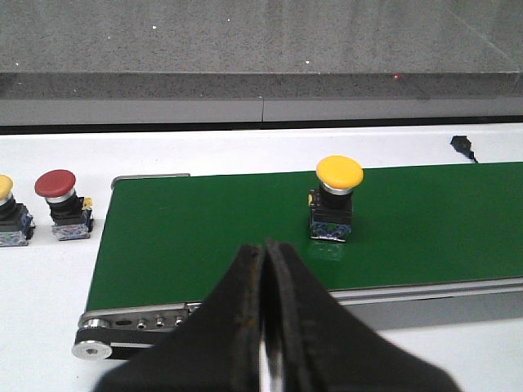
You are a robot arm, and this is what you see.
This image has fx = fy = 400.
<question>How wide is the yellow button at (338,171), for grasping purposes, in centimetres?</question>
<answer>~3.9 centimetres.</answer>
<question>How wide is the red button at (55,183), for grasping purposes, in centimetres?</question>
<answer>~3.7 centimetres.</answer>
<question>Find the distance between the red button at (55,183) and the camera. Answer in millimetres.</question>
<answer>~401 millimetres.</answer>
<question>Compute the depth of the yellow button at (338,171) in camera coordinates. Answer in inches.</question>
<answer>~13.4 inches.</answer>
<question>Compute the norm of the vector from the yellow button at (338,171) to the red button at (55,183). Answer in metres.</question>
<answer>~0.278 metres.</answer>
